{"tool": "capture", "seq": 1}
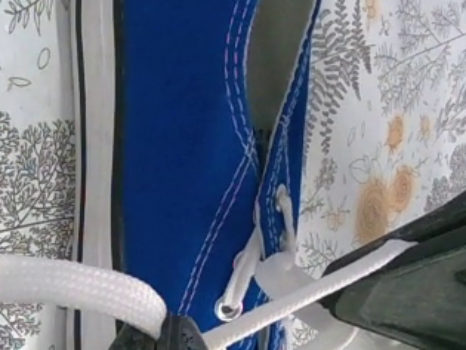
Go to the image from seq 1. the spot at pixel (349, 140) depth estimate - 0.373 m
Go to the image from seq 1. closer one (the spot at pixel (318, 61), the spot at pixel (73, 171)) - The spot at pixel (73, 171)
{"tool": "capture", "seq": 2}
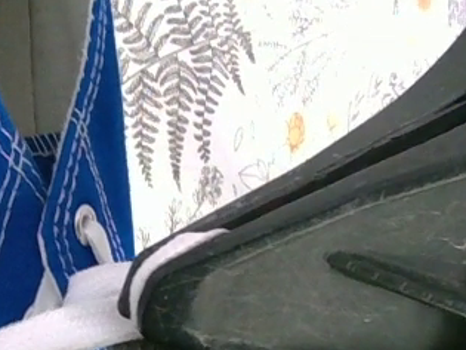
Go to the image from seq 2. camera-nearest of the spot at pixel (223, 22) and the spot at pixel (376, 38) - The spot at pixel (223, 22)
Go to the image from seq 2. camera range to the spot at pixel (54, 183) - 0.140 m
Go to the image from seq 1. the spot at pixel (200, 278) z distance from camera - 0.205 m
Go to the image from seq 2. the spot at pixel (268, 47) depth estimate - 0.335 m
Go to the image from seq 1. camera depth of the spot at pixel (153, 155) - 0.200 m
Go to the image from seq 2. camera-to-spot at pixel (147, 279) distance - 0.108 m
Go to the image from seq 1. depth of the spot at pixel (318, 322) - 0.193 m
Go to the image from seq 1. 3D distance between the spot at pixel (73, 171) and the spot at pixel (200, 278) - 0.060 m
